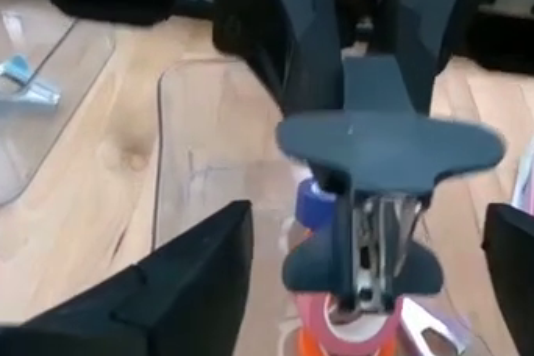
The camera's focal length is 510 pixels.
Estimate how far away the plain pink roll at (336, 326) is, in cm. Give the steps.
Physical size ≈ 5.6 cm
Opposite edges: (303, 324), (395, 330)
Apparent size = √((395 - 303)² + (330 - 324)²) = 92 px
Distance from the camera = focal length × physical size / apparent size = 510 × 5.6 / 92 = 31.0 cm
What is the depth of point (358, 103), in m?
0.120
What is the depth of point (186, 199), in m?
0.406
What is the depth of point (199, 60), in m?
0.523
